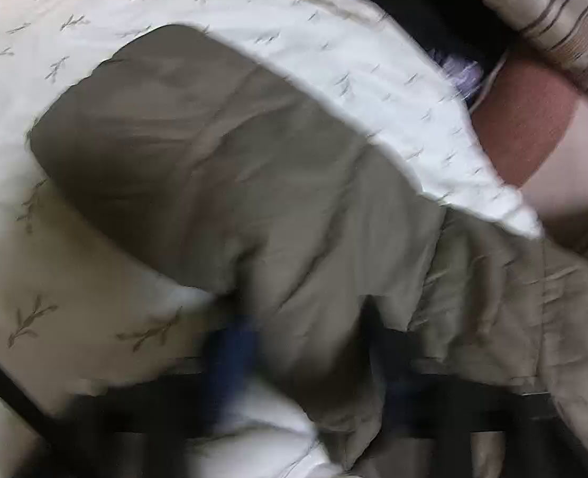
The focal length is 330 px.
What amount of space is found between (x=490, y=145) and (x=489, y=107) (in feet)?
0.176

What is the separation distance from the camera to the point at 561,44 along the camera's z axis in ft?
0.785

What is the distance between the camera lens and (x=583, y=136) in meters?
0.290

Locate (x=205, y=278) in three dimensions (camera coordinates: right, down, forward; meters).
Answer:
(-0.032, 0.014, 0.113)

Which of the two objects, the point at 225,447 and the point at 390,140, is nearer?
the point at 225,447

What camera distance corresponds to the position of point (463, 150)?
0.976 feet

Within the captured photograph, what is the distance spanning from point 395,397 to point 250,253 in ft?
0.227

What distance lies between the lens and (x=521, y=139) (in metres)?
0.329

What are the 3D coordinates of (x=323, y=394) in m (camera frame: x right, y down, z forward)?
(0.010, 0.055, 0.106)

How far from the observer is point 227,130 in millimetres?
135

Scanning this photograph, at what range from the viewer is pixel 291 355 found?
0.109 m

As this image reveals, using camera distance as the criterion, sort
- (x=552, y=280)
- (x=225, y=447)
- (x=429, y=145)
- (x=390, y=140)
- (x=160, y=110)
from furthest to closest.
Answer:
(x=429, y=145)
(x=390, y=140)
(x=552, y=280)
(x=160, y=110)
(x=225, y=447)

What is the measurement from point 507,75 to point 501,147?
103mm

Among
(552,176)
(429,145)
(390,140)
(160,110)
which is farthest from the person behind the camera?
(552,176)

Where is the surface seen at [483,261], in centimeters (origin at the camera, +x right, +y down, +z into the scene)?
(9.9, 1.3, 15.0)

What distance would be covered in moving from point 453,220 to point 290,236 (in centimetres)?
10.1

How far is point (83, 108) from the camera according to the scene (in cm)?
11.3

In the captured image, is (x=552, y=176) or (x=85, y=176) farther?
(x=552, y=176)

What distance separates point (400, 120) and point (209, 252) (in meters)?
0.210

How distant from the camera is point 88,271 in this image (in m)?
0.110

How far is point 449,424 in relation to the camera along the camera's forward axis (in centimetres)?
5.7

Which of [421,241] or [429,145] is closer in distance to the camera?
[421,241]

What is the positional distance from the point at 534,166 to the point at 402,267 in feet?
1.138
